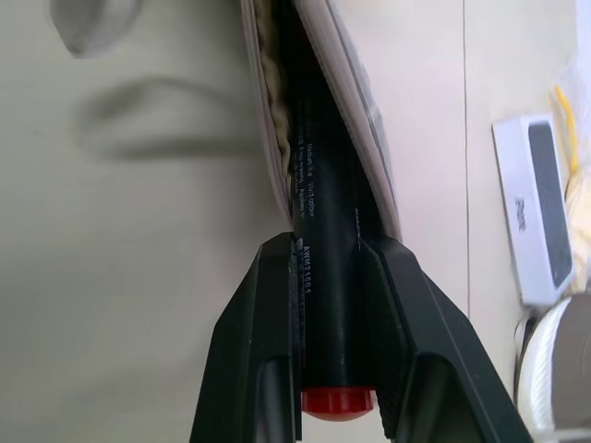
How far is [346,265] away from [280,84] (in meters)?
0.052

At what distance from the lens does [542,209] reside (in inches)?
12.85

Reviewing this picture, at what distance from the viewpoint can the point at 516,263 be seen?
34.4cm

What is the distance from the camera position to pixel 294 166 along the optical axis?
0.324 ft

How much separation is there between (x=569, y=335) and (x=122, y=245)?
1.213 ft

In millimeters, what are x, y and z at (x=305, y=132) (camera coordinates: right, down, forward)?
(4, -24, 98)

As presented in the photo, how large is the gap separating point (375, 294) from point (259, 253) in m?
0.027

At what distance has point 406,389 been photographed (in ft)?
0.201

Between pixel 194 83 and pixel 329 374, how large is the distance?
0.370ft

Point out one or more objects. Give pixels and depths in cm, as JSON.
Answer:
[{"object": "red marker", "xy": [325, 305], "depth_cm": 8.0}]

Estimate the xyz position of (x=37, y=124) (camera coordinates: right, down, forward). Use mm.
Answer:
(-72, -28, 102)

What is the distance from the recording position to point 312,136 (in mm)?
97

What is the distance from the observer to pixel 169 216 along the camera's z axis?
0.411 feet

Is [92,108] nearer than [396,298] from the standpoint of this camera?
No

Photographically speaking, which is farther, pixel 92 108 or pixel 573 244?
pixel 573 244

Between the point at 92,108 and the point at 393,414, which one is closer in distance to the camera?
the point at 393,414

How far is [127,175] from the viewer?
0.386 ft

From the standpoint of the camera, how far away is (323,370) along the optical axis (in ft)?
0.249
